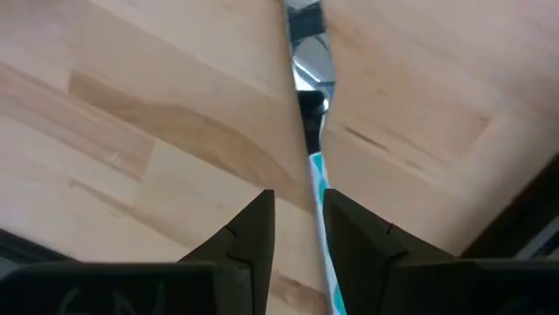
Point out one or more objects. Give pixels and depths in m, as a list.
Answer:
- teal-handled knife (316, 131): 0.133 m

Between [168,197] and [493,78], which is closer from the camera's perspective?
[493,78]

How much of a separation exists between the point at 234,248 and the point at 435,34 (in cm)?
11.9

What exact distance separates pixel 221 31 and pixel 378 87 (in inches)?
2.89

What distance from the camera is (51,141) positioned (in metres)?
0.14

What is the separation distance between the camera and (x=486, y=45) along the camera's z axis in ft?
0.39

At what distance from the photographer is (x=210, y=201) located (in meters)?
0.15

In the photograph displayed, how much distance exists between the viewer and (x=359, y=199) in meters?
0.15

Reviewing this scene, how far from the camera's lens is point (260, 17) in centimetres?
12.0

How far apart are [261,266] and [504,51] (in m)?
0.13

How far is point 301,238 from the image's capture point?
0.512 ft

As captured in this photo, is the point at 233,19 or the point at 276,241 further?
the point at 276,241

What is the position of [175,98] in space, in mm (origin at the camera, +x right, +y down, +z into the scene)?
(-47, -27, 133)

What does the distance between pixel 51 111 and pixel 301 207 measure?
132mm

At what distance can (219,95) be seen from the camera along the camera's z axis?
0.432 ft

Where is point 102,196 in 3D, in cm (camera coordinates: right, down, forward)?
(-9.4, 2.2, 15.2)

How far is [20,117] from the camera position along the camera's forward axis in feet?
0.46
